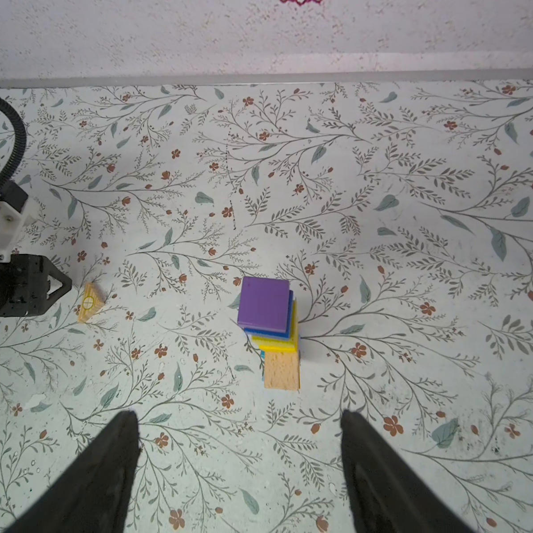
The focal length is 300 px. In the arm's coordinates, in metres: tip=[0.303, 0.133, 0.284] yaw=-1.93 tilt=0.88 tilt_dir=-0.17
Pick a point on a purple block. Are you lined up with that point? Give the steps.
Purple block: pixel (264, 296)
Going straight down, the gripper lands at: (289, 402)
Gap right in the image ≈ 0.000 m
Gap up in the image ≈ 0.062 m
Image right, in the arm's axes = (cos(yaw), sin(yaw)) = (cos(-1.93), sin(-1.93)) = (-0.352, -0.936)
Image up, in the arm's axes = (-sin(yaw), cos(yaw)) = (0.936, -0.352)
Move = gap right × image right + gap up × image up = 0.000 × (-0.352, -0.936) + 0.062 × (0.936, -0.352) = (0.058, -0.022) m
Goal = tip + move = (0.303, 0.133) + (0.058, -0.022) = (0.361, 0.111) m
Length of the move = √(0.058² + (-0.022)²) = 0.062 m
Lined up (within 0.02 m)? 0.062 ≥ 0.02, so no
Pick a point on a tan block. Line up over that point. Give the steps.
Tan block: pixel (282, 361)
Going straight down, the gripper lands at: (289, 402)
Gap right in the image ≈ 0.003 m
Gap up in the image ≈ 0.033 m
Image right, in the arm's axes = (cos(yaw), sin(yaw)) = (cos(-1.93), sin(-1.93)) = (-0.352, -0.936)
Image up, in the arm's axes = (-sin(yaw), cos(yaw)) = (0.936, -0.352)
Move = gap right × image right + gap up × image up = 0.003 × (-0.352, -0.936) + 0.033 × (0.936, -0.352) = (0.030, -0.014) m
Goal = tip + move = (0.303, 0.133) + (0.030, -0.014) = (0.333, 0.119) m
Length of the move = √(0.030² + (-0.014)²) = 0.033 m
Lined up before the move (within 0.02 m)? 0.033 ≥ 0.02, so no
